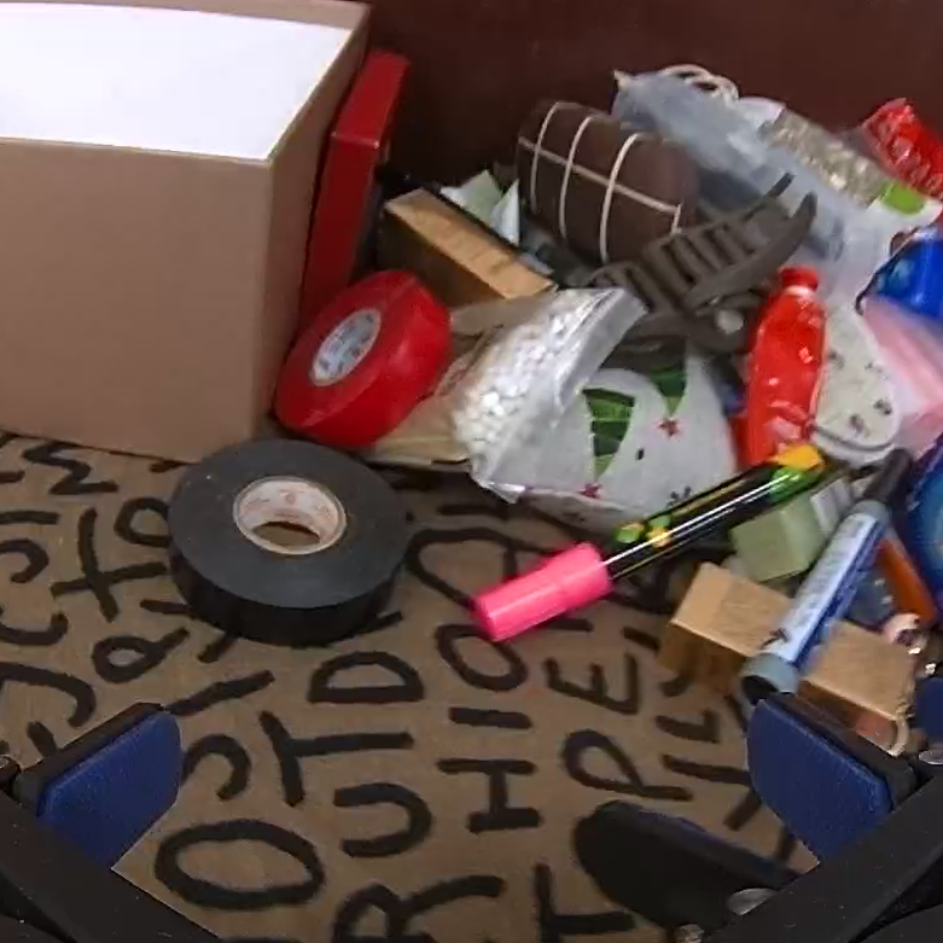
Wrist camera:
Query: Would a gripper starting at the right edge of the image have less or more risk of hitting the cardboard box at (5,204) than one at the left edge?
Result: less
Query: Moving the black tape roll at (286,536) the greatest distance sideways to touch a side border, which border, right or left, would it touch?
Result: right
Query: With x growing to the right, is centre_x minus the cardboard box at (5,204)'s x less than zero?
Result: no
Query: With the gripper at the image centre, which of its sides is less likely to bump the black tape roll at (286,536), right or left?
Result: right
